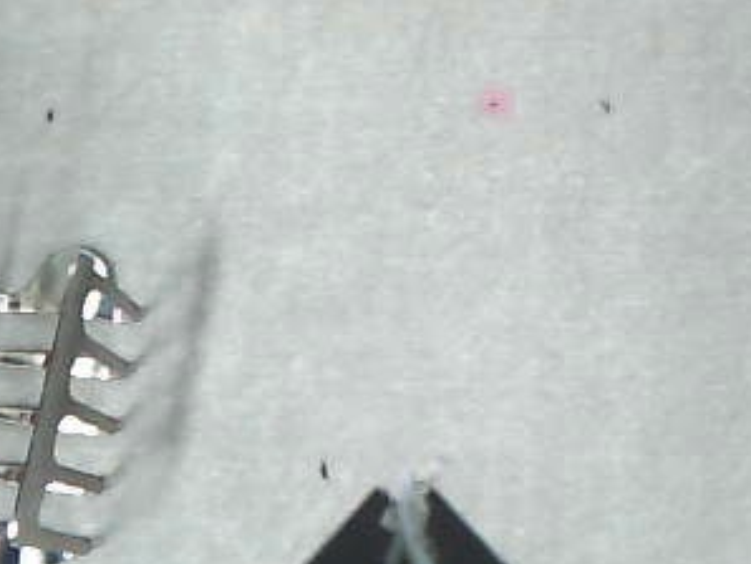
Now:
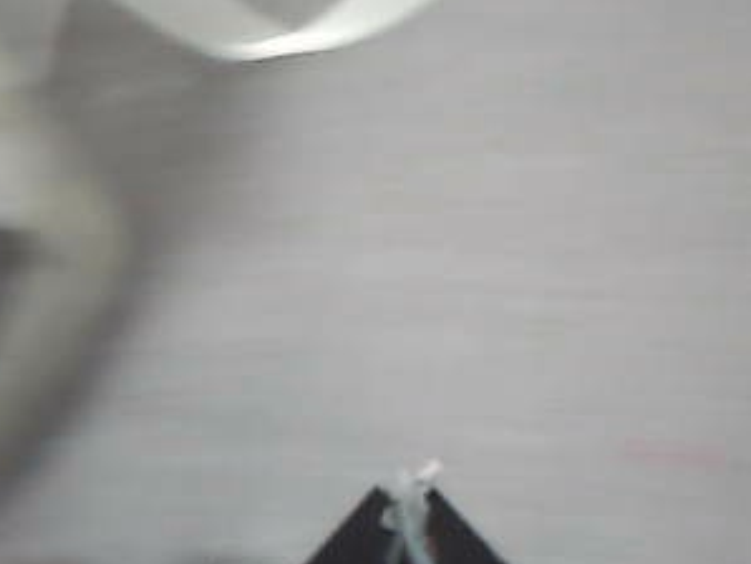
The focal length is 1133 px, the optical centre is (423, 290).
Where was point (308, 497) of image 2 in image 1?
[129, 187]
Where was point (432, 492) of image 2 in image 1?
on the gripper
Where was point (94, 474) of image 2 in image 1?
out of view
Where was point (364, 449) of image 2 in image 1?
[180, 136]
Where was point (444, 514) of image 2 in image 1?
on the gripper
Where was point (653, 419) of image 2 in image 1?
[463, 73]
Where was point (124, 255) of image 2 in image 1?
out of view
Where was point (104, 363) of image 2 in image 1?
out of view
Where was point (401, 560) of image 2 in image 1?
on the gripper
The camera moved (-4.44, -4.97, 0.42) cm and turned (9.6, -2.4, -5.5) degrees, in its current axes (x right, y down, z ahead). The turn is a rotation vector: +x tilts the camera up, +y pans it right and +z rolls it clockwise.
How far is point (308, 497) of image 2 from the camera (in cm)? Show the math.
Match in image 1: (129, 187)
Lens distortion: small
With the camera's turn undone = (129, 187) rotated by (-9.6, 2.4, 5.5) degrees = (182, 352)
Disparity in y = 352 - 497 = -145 px
Pixels from centre = 352 - 290 = 62 px
Depth = (focal length * move down - pixels from centre * move ahead) / disparity = (1133 * (-4.97) - 62 * 0.42) / (-145) = (-5631.01 - 26.04) / (-145) = -5657.05 / (-145) = 39.0 cm
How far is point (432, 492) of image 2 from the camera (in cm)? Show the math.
Match in image 1: it moves with the camera, so can't triangulate
Depth by eye: about 13.5 cm
